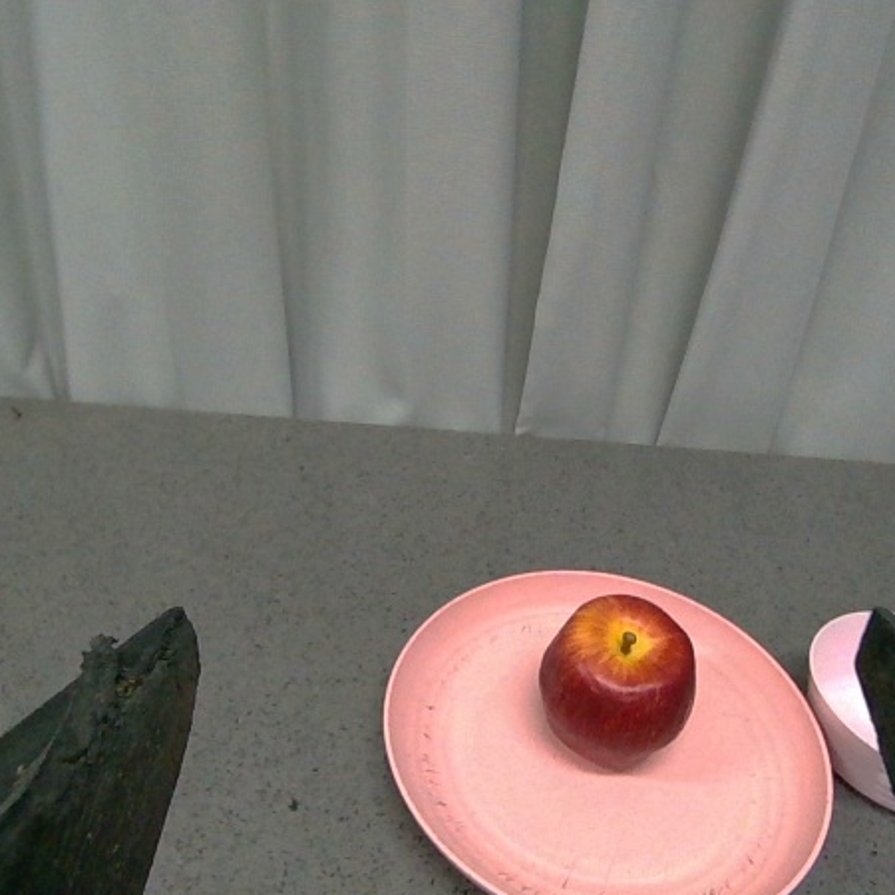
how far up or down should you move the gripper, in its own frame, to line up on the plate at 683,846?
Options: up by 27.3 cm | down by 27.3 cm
down by 27.3 cm
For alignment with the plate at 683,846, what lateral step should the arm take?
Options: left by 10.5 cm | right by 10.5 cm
right by 10.5 cm
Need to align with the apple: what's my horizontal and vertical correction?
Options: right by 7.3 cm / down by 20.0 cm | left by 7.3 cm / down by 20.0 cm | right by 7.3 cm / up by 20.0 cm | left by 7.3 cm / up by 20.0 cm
right by 7.3 cm / down by 20.0 cm
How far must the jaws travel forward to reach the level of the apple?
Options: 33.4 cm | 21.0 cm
21.0 cm
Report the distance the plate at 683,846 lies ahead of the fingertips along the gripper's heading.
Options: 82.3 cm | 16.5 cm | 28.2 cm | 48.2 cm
16.5 cm
